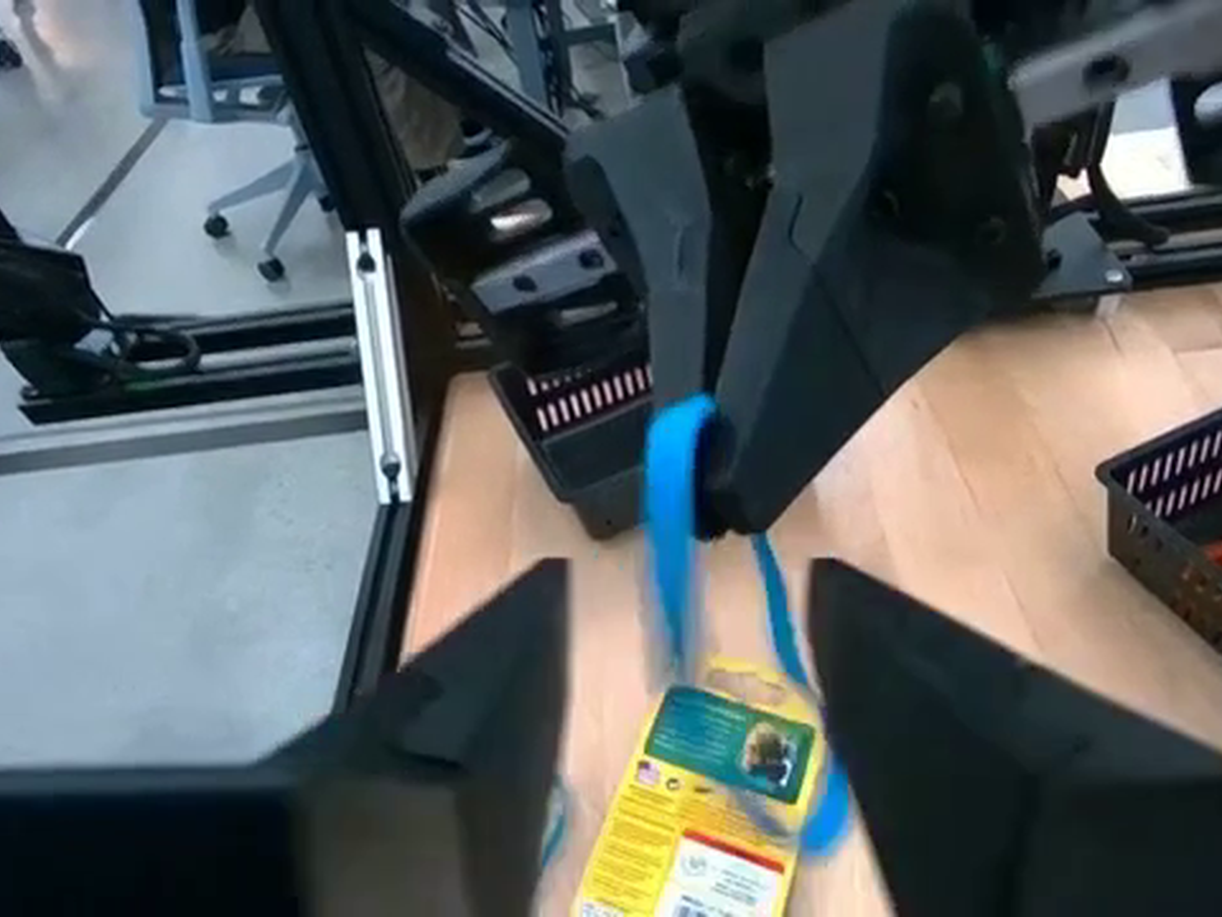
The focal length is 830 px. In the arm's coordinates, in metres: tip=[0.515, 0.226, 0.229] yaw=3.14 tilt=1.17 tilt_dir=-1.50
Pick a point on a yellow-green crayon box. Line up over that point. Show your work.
Yellow-green crayon box: at (683, 857)
Spot straight below the gripper: (698, 594)
Offset right in the image ≈ -0.023 m
Offset up in the image ≈ 0.049 m, ignoring height (the point only appears below the landing spot because of the viewpoint)
Image right, in the arm's axes = (cos(yaw), sin(yaw)) = (cos(3.14), sin(3.14)) = (-1.000, 0.002)
Image up, in the arm's axes = (-sin(yaw), cos(yaw)) = (-0.002, -1.000)
Move = offset right · image right + offset up · image up = -0.023 · (-1.000, 0.002) + 0.049 · (-0.002, -1.000) = (0.023, -0.049) m
Goal = tip + move = (0.515, 0.226) + (0.023, -0.049) = (0.538, 0.177) m
Length of the move = √(0.023² + (-0.049)²) = 0.054 m
Lined up before the move (within 0.02 m)? 0.054 ≥ 0.02, so no
